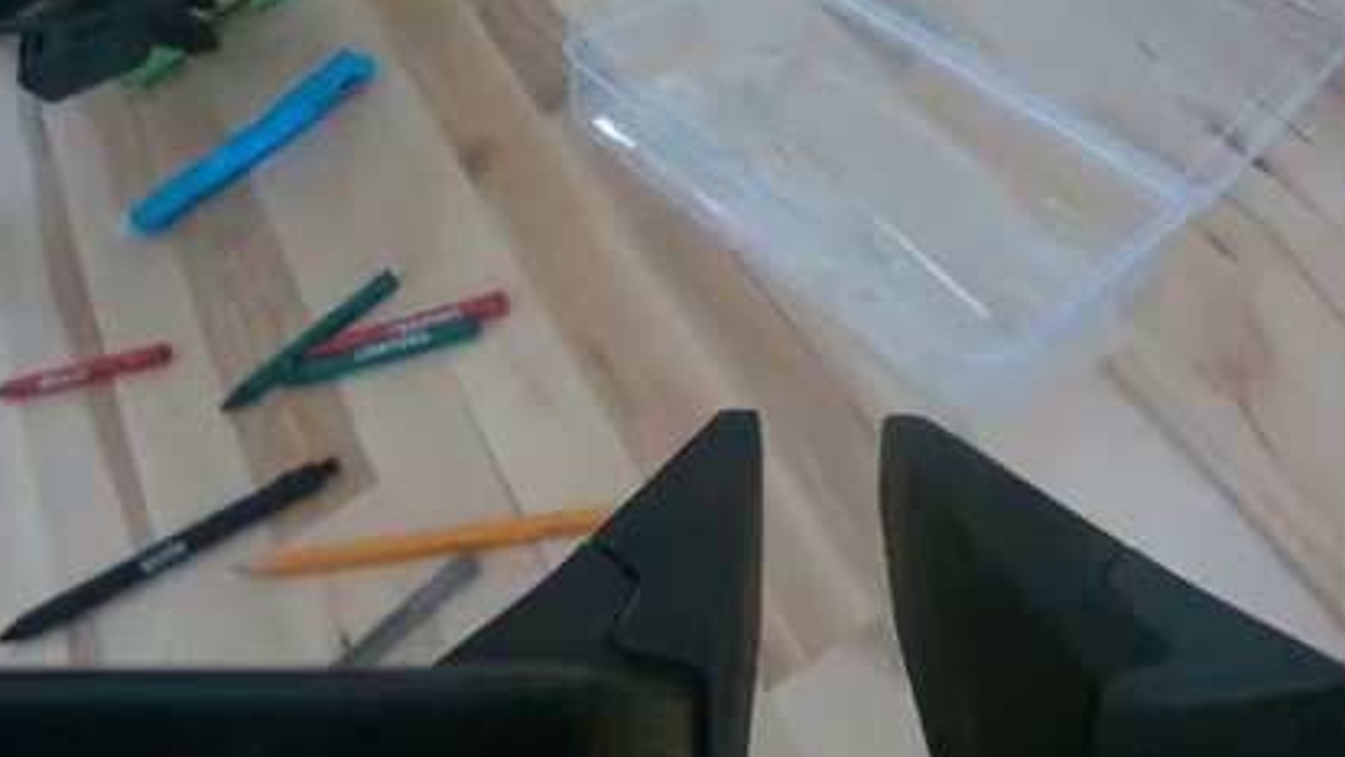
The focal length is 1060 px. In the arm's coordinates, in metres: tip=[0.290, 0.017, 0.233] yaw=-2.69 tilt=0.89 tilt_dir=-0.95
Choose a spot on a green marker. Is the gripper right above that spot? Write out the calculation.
Green marker: at (446, 333)
Spot straight below the gripper: (925, 728)
Error right in the picture ≈ -0.178 m
Error up in the picture ≈ 0.152 m
Picture right, in the arm's axes = (cos(yaw), sin(yaw)) = (cos(-2.69), sin(-2.69)) = (-0.900, -0.436)
Picture up, in the arm's axes = (-sin(yaw), cos(yaw)) = (0.436, -0.900)
Move = error right × picture right + error up × picture up = -0.178 × (-0.900, -0.436) + 0.152 × (0.436, -0.900) = (0.226, -0.059) m
New position = tip + move = (0.290, 0.017) + (0.226, -0.059) = (0.516, -0.042) m
Length of the move = √(0.226² + (-0.059)²) = 0.234 m
Lined up (within 0.02 m)? 0.234 ≥ 0.02, so no
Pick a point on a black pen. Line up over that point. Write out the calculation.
Black pen: at (297, 485)
Spot straight below the gripper: (925, 728)
Error right in the picture ≈ -0.232 m
Error up in the picture ≈ 0.092 m
Picture right, in the arm's axes = (cos(yaw), sin(yaw)) = (cos(-2.69), sin(-2.69)) = (-0.900, -0.436)
Picture up, in the arm's axes = (-sin(yaw), cos(yaw)) = (0.436, -0.900)
Move = error right × picture right + error up × picture up = -0.232 × (-0.900, -0.436) + 0.092 × (0.436, -0.900) = (0.249, 0.018) m
New position = tip + move = (0.290, 0.017) + (0.249, 0.018) = (0.539, 0.035) m
Length of the move = √(0.249² + 0.018²) = 0.250 m
Already lined up (within 0.02 m)? 0.250 ≥ 0.02, so no
